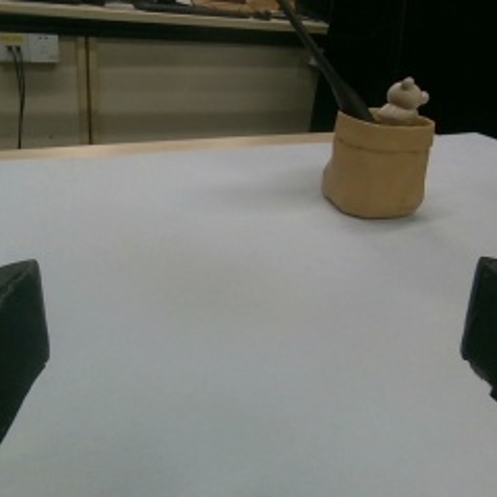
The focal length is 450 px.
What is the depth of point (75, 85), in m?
1.439
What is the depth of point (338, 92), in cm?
36.5
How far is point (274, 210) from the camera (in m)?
0.371
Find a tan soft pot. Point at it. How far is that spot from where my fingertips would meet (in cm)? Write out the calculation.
Where the fingertips would meet: pixel (247, 278), depth ≈ 11.4 cm
Tan soft pot: pixel (375, 170), depth ≈ 35.3 cm
Forward = object depth − fingertip depth = 35.3 − 11.4 = 23.9 cm
Right of the fingertips ≈ 12.1 cm
Down from the fingertips ≈ -6.9 cm
Distance = √(forward² + right² + down²) = √(23.9² + 12.1² + (-6.9)²) = 27.7 cm
